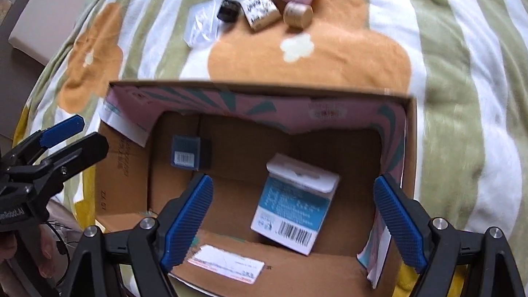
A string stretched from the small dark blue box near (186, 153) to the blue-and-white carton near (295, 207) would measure 130 millimetres.
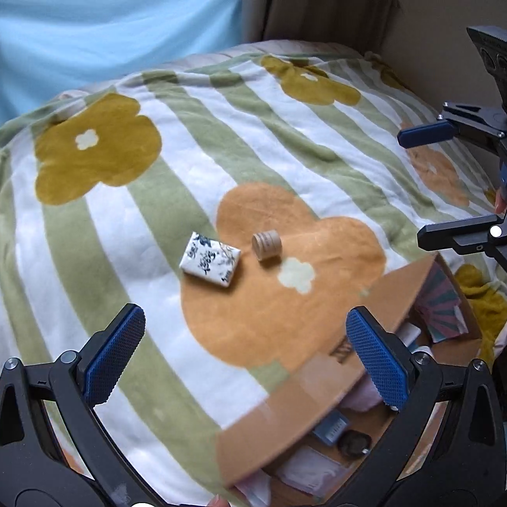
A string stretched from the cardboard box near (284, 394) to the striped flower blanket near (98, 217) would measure 316 millimetres.
